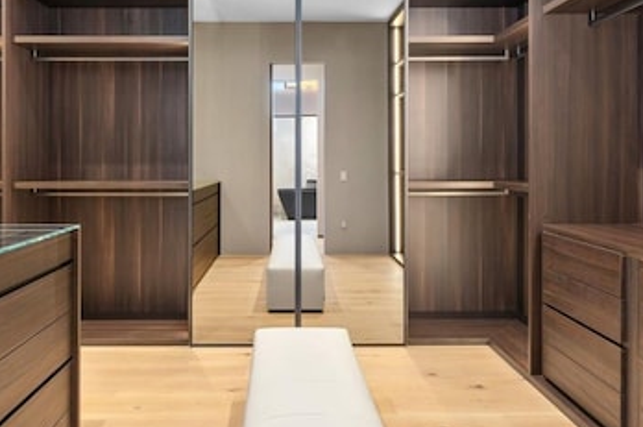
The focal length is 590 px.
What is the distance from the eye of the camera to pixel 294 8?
370 cm

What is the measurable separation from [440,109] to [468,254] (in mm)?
1053

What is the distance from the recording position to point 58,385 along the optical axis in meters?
2.19

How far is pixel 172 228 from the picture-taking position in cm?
425

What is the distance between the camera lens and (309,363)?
2.18 meters

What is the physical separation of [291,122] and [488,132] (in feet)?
4.78

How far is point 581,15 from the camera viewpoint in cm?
312

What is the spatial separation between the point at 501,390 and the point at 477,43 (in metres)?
2.14

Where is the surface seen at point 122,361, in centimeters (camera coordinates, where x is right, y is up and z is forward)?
(-119, -87, 349)

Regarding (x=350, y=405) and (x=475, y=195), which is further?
(x=475, y=195)

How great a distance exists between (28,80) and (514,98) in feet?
11.0

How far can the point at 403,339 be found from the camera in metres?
3.86

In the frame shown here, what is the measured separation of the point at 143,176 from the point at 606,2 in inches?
121

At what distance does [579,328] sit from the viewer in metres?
2.83

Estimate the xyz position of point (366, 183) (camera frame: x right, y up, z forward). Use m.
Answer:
(0.29, 0.20, 3.89)

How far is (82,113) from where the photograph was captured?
4.09m

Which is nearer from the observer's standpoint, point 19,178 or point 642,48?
point 642,48

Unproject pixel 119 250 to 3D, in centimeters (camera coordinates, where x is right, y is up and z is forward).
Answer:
(-148, -26, 422)

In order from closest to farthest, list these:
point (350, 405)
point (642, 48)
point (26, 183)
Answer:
point (350, 405), point (642, 48), point (26, 183)

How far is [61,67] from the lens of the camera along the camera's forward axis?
4.06 meters

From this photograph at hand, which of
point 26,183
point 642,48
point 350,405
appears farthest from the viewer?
point 26,183

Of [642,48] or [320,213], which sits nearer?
[642,48]

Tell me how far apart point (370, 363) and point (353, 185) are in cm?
112
